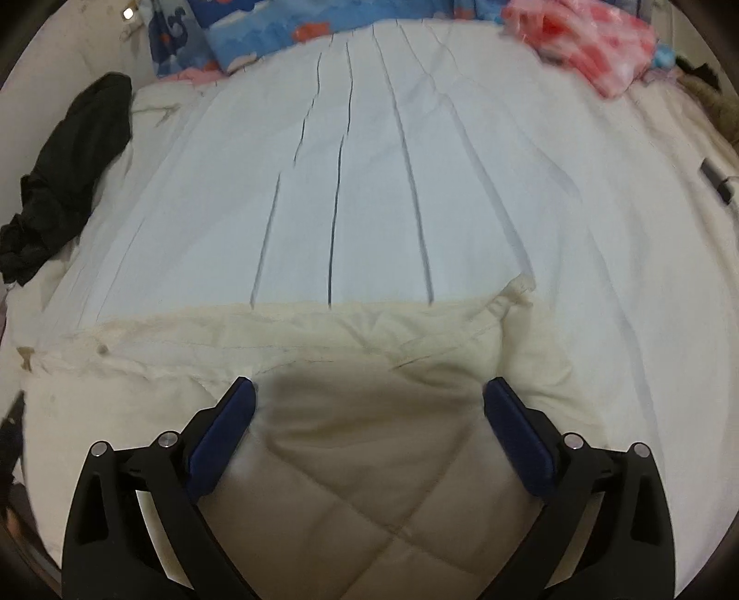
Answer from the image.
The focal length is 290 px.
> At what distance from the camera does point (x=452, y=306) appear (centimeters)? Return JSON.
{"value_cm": 13.5}
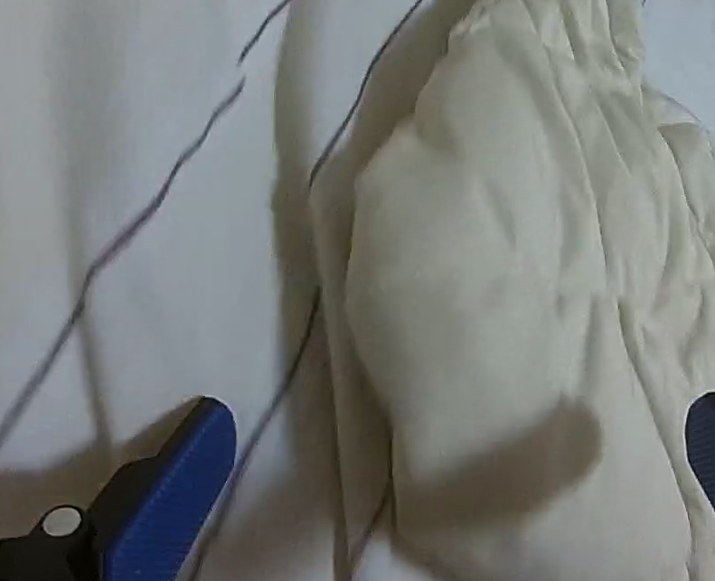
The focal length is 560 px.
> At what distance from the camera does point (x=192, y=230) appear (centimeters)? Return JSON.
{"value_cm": 11.8}
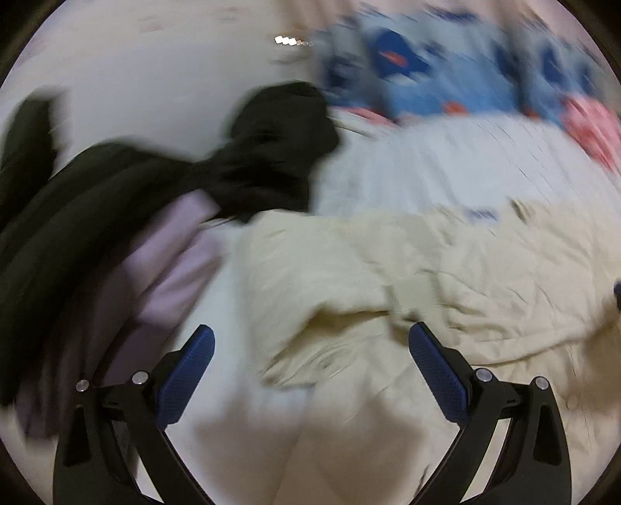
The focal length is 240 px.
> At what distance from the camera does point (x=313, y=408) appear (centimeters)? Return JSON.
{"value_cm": 17.3}
